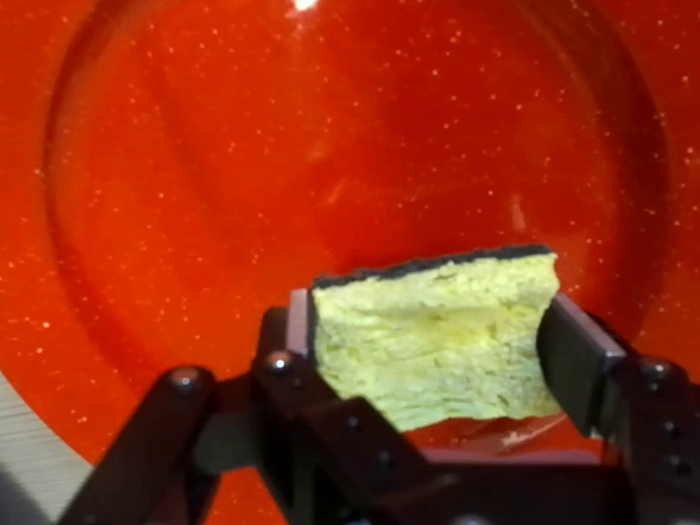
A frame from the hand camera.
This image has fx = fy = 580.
(1) From where the camera sits, does the point at x=685, y=342 lie nearer than the point at x=249, y=407?
Solution: No.
(2) Relative to the camera, is the point at x=485, y=469 farther off than the point at x=611, y=108?
Solution: No.
(3) Using depth, how far is the speckled red plate at x=281, y=131 from the yellow sponge at x=433, y=368? Answer in a sentence.
Solution: The speckled red plate at x=281, y=131 and the yellow sponge at x=433, y=368 sit about 8.3 centimetres from each other.
(4) Estimate the distance between the camera and the yellow sponge at x=433, y=368. Answer in a sentence.
Solution: The yellow sponge at x=433, y=368 lies at roughly 16.2 centimetres from the camera.
